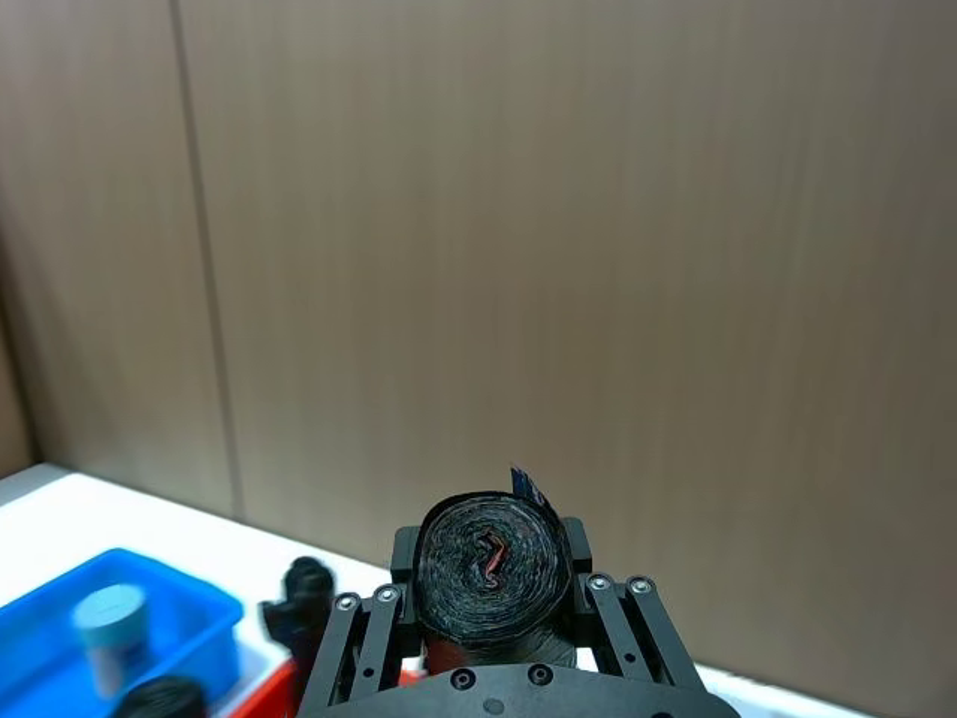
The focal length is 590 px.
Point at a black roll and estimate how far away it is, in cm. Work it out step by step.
Position in the image: (494, 554)
Edge pixels: (414, 585), (572, 576)
Size in the image = √((572 − 414)² + (585 − 576)²) = 158 px
Physical size ≈ 3.7 cm
Distance from the camera = focal length × physical size ÷ size in the image = 590 × 3.7 ÷ 158 = 13.8 cm
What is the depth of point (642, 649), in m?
0.13
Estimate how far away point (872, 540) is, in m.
0.44
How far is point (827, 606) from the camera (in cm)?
46.6
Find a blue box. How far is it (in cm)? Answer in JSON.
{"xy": [45, 669], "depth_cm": 50.1}
